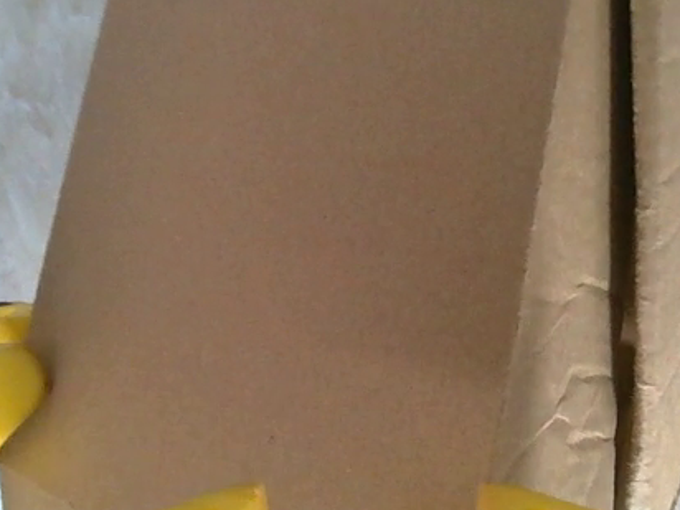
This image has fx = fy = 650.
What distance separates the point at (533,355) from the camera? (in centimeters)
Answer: 9.8cm
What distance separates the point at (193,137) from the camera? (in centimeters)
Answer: 15.2cm
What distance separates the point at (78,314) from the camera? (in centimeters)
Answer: 17.2cm
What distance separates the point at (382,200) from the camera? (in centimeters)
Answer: 11.3cm
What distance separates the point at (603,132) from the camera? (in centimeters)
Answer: 10.7cm
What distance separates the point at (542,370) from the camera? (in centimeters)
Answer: 10.1cm
